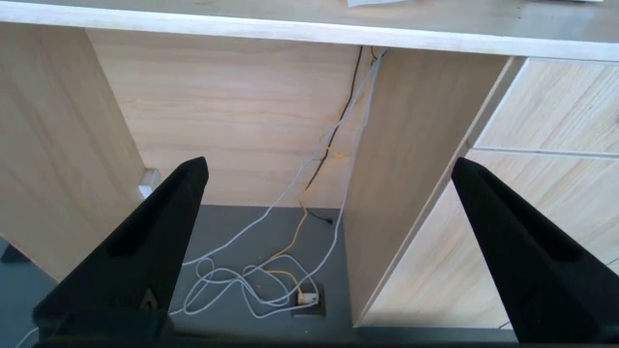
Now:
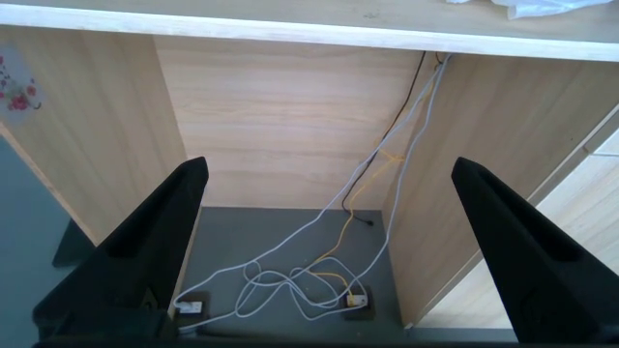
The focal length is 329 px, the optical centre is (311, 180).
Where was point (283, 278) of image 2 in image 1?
[235, 276]
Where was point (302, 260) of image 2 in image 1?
[256, 258]
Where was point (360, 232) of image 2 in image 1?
[317, 230]
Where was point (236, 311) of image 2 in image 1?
[184, 308]
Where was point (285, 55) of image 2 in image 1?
[223, 50]
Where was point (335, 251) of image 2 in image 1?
[290, 249]
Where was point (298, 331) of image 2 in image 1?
[245, 328]
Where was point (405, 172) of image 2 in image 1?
[357, 170]
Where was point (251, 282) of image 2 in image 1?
[203, 279]
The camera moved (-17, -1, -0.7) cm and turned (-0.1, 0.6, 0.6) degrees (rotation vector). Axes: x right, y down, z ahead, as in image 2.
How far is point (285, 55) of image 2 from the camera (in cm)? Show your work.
In image 1: (223, 50)
Lens distortion: small
Corrected for the turn = (223, 50) rotated by (0.1, -0.6, -0.6) degrees = (218, 50)
Parallax in x = 218 - 285 = -67 px
Pixels from centre = 218 - 311 = -93 px
Depth = (focal length * move right - pixels from centre * move ahead) / parallax = (329 * (-17) - (-93) * (-0.7)) / (-67) = (-5593 - 65.1) / (-67) = -5658.1 / (-67) = 84.4 cm
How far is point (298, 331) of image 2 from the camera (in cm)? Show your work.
In image 1: (245, 328)
Lens distortion: small
Corrected for the turn = (245, 328) rotated by (0.1, -0.6, -0.6) degrees = (243, 328)
Parallax in x = 243 - 298 = -55 px
Pixels from centre = 243 - 311 = -68 px
Depth = (focal length * move right - pixels from centre * move ahead) / parallax = (329 * (-17) - (-68) * (-0.7)) / (-55) = (-5593 - 47.6) / (-55) = -5640.6 / (-55) = 102.6 cm
